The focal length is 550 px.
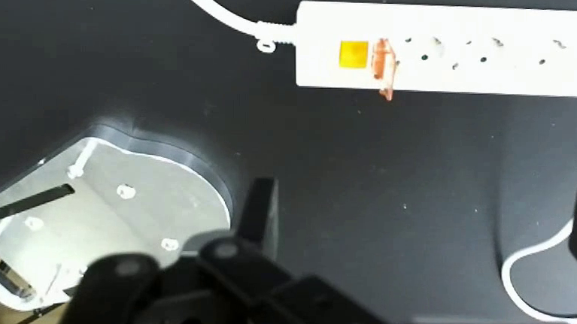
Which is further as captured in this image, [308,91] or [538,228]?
[538,228]

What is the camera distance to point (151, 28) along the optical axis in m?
0.410

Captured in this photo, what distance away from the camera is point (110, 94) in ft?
1.470

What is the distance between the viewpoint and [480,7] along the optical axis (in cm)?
38.3

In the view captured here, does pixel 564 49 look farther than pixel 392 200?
No

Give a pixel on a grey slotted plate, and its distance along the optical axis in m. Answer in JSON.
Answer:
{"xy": [132, 219], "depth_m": 0.506}

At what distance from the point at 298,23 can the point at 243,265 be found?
0.911 ft

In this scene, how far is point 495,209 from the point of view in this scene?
0.498 metres

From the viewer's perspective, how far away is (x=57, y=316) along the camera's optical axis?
1779 mm

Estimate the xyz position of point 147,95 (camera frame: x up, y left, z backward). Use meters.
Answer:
(0.054, 0.112, -0.447)

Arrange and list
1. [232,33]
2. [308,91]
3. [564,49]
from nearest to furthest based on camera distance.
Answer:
1. [564,49]
2. [232,33]
3. [308,91]

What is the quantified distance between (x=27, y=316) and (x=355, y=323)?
1.928 meters

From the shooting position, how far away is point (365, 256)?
1.802 feet

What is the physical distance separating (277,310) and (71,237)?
18.93 inches

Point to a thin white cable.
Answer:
(520, 255)

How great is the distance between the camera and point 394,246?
1.764 ft

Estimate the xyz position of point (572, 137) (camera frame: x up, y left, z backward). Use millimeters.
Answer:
(20, -236, -445)

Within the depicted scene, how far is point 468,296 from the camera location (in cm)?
57.9

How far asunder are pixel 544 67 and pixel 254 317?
1.136 ft
